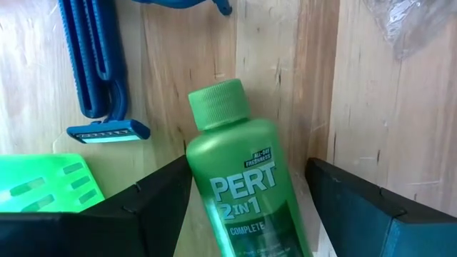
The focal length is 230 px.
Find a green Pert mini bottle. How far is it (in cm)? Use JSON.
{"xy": [246, 200], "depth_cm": 8.5}
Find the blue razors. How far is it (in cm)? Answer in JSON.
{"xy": [93, 64], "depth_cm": 10.2}
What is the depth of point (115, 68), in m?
0.103
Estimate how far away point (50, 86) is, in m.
0.114
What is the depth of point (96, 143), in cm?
11.5
